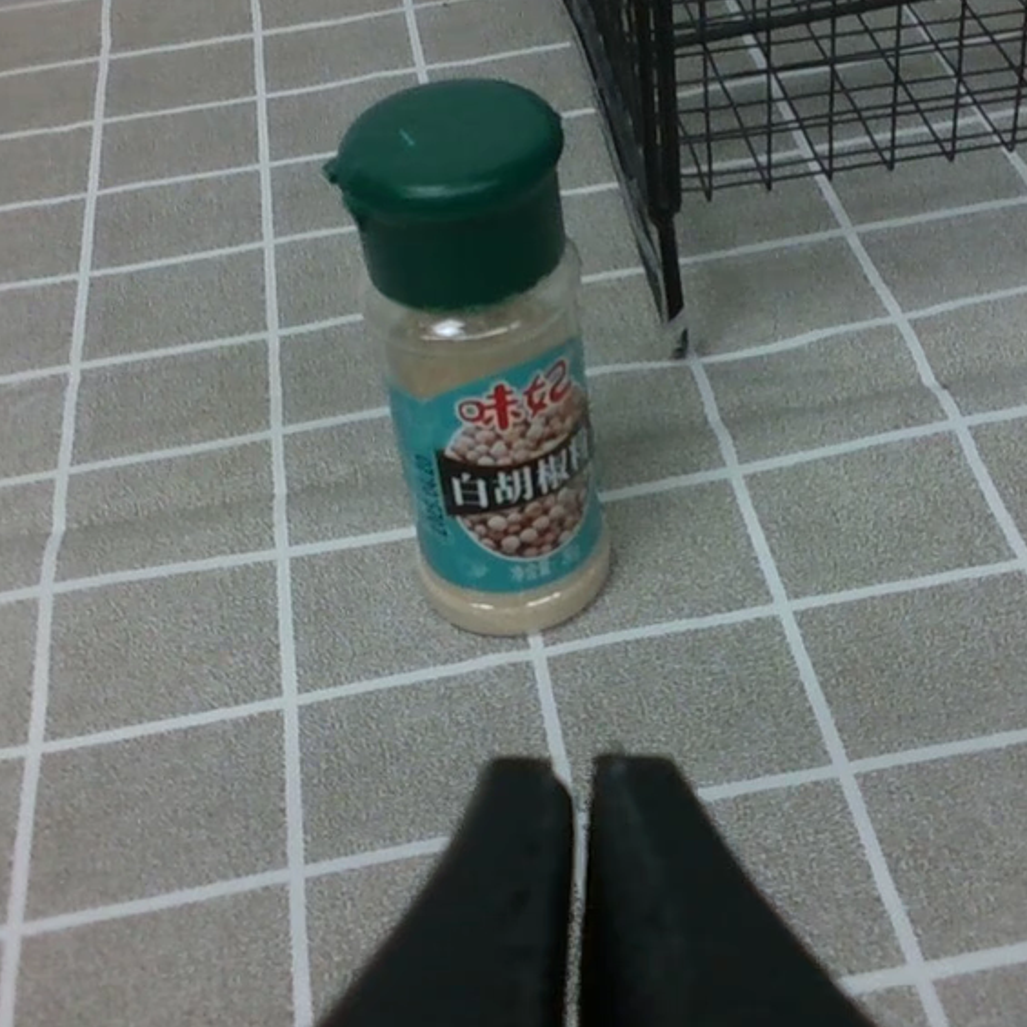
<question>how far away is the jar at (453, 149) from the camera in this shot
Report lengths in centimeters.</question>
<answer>25.6 centimeters</answer>
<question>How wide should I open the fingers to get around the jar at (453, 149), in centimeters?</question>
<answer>3.4 centimeters</answer>
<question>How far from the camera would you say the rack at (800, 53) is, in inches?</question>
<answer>18.4 inches</answer>
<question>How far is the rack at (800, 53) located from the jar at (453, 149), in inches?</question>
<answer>9.4 inches</answer>
